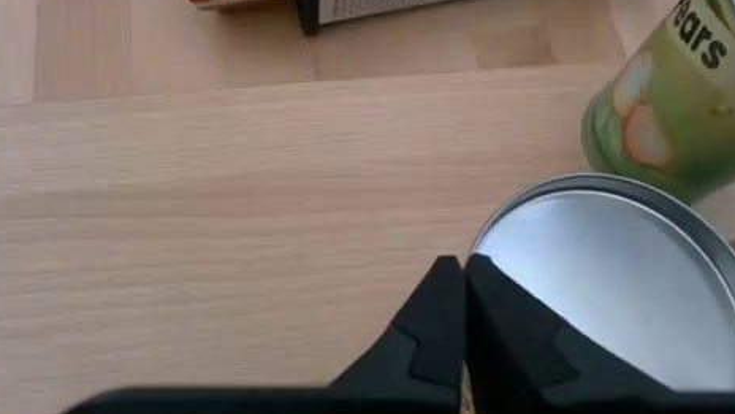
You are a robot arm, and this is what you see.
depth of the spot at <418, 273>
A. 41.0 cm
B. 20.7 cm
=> B
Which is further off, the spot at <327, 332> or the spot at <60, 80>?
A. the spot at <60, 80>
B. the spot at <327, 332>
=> A
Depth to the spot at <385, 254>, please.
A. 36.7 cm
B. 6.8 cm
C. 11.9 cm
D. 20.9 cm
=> D
